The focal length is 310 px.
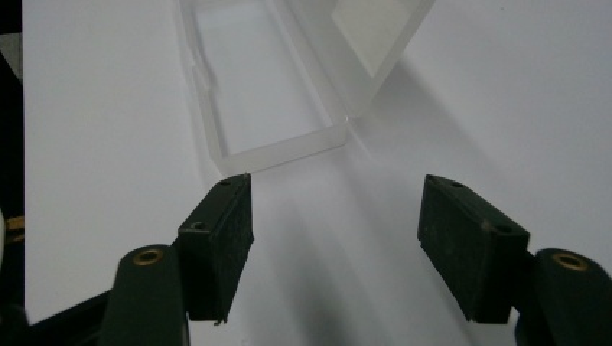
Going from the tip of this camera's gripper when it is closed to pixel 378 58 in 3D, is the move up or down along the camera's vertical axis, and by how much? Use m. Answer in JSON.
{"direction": "up", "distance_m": 0.059}

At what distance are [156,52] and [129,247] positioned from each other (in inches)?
5.77

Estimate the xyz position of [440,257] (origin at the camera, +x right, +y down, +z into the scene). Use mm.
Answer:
(38, 24, 89)

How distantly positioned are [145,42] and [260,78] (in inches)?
4.00

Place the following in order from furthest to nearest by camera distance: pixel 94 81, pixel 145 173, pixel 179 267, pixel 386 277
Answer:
pixel 94 81, pixel 145 173, pixel 386 277, pixel 179 267

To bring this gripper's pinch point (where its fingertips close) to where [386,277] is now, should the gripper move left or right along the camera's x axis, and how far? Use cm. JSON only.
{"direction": "right", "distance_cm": 2.6}

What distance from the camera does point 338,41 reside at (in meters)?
0.175

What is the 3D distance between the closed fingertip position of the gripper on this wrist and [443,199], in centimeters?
3.9

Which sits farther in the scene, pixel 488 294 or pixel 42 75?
pixel 42 75

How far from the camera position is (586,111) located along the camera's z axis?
17.6cm

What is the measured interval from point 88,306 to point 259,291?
8.3 centimetres

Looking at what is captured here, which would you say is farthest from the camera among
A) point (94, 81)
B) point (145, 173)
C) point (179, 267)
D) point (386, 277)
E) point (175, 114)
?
point (94, 81)

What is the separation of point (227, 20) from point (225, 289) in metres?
0.224

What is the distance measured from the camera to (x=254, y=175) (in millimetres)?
167

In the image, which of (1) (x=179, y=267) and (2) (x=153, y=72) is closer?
(1) (x=179, y=267)

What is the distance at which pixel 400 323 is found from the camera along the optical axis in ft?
0.415

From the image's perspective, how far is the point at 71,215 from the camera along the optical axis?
6.34 inches

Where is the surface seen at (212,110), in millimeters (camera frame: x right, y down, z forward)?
(-57, -38, 193)

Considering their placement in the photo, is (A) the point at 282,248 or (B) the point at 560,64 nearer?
(A) the point at 282,248

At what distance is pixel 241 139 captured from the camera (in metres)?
0.180

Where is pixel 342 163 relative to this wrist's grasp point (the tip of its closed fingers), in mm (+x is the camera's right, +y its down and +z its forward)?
(11, -11, 55)

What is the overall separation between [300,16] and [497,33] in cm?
13.8

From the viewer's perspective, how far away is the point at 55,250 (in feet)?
0.497

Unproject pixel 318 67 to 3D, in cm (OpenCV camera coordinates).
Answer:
(0.8, -7.0, 20.7)

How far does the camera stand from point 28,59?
0.231m

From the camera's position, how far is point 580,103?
0.589 feet

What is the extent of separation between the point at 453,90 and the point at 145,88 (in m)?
0.198
